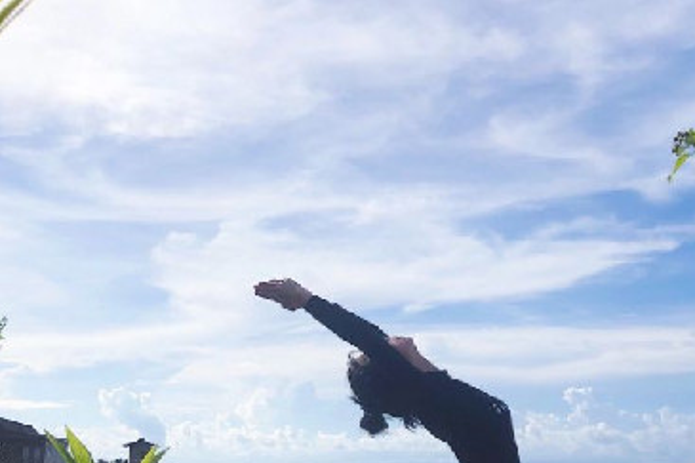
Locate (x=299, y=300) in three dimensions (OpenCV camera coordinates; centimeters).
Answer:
(-25, 36, 508)

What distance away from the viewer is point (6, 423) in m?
66.4

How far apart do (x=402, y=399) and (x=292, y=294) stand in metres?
0.86

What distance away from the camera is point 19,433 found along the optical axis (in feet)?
219

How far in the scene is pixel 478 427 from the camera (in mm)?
5233

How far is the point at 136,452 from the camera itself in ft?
212

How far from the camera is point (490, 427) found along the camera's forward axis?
17.2ft

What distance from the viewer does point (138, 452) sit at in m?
64.9

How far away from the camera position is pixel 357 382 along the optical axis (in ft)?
17.9

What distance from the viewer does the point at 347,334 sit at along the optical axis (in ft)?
16.8

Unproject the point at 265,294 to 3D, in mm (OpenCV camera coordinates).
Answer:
(-419, 324, 5026)

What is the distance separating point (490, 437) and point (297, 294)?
4.27 feet

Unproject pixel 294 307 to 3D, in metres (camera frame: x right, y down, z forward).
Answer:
(-0.27, 0.39, 5.04)

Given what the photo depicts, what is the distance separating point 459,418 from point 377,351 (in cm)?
57

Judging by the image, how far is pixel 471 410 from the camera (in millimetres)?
5223
